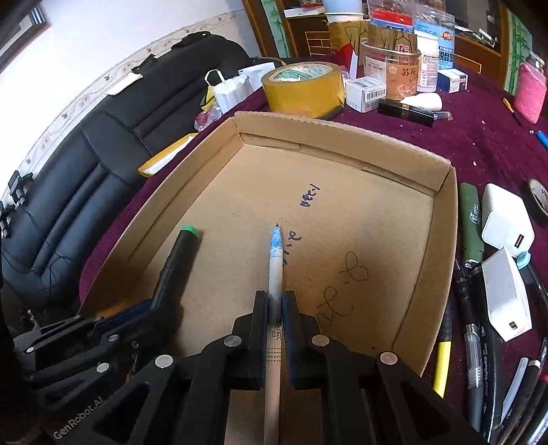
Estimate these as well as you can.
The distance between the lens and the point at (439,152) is 7.2 inches.
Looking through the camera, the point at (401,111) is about 8.5 inches away.
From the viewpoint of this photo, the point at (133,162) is 32.3 inches away.
